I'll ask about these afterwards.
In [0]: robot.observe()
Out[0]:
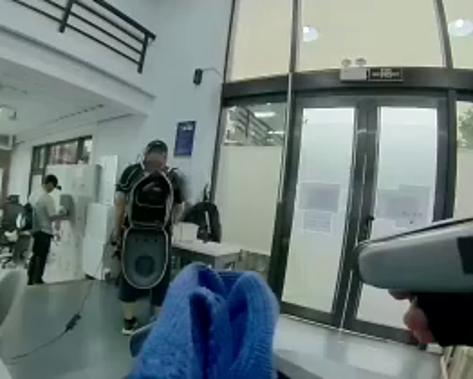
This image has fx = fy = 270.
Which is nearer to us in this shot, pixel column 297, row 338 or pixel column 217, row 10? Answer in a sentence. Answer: Comparing how far pixel column 297, row 338 and pixel column 217, row 10 are from the camera, the nearer is pixel column 297, row 338.
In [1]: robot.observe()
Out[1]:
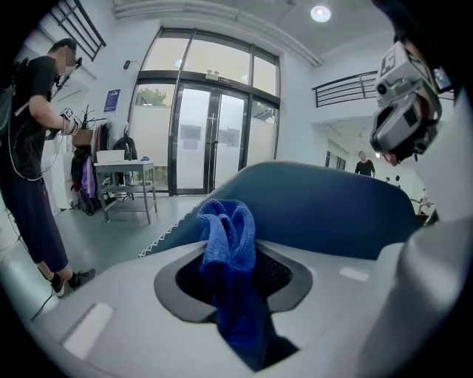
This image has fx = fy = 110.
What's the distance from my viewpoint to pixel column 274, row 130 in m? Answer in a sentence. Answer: In camera coordinates, pixel column 274, row 130 has a depth of 2.81 meters.
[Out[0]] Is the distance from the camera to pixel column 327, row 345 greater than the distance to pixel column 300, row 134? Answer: no
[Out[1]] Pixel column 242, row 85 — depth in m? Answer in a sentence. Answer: In camera coordinates, pixel column 242, row 85 has a depth of 2.14 meters.
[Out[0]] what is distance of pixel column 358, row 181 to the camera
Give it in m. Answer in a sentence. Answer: The camera depth at pixel column 358, row 181 is 2.71 meters.
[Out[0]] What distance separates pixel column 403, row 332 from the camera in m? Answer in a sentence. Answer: Seen from the camera, pixel column 403, row 332 lies at a depth of 2.25 meters.
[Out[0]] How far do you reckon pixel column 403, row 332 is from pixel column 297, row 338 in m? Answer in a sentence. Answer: From pixel column 403, row 332 to pixel column 297, row 338 it is 1.11 meters.
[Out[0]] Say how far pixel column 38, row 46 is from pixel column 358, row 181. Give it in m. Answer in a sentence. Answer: The distance from pixel column 38, row 46 to pixel column 358, row 181 is 3.65 meters.
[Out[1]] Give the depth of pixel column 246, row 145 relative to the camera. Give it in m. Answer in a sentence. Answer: Measured from the camera, pixel column 246, row 145 is 2.60 meters away.
